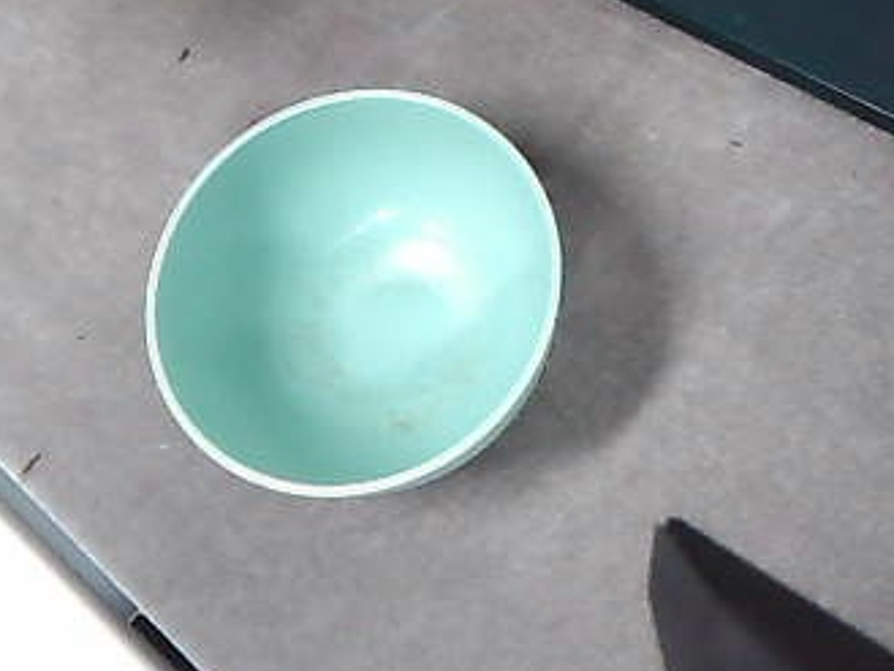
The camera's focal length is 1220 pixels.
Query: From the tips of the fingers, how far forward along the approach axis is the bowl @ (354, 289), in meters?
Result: 0.259
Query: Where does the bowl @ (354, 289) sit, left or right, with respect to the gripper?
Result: right
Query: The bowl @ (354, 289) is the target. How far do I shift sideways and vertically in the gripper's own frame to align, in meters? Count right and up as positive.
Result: 0.013, -0.075
